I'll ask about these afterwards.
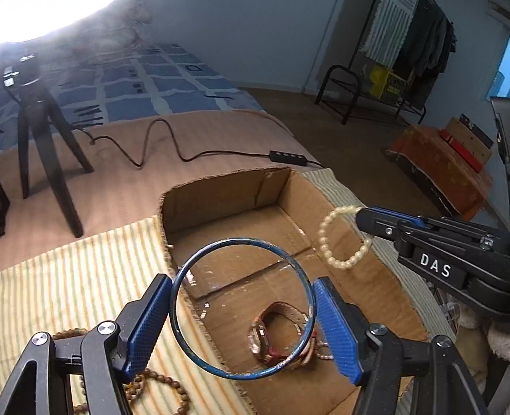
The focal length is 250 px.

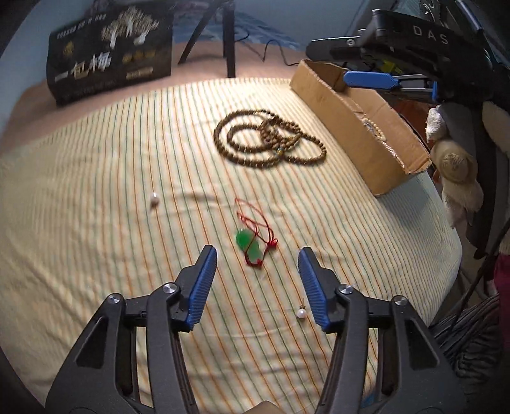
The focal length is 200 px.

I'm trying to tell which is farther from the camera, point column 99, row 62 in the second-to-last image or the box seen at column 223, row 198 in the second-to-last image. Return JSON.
{"result": "point column 99, row 62 in the second-to-last image"}
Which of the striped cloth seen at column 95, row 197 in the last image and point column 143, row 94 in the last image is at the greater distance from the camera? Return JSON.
{"result": "point column 143, row 94 in the last image"}
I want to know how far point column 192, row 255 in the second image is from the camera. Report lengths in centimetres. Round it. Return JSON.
{"result_cm": 15}
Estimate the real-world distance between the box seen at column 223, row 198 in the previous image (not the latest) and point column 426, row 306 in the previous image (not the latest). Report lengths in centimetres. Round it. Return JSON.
{"result_cm": 33}
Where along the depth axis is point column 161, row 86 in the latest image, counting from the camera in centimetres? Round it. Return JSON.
{"result_cm": 25}
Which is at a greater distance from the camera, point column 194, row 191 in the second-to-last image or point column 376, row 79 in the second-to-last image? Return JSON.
{"result": "point column 376, row 79 in the second-to-last image"}
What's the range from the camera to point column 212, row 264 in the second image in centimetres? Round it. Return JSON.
{"result_cm": 11}
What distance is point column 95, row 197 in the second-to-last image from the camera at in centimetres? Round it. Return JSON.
{"result_cm": 27}
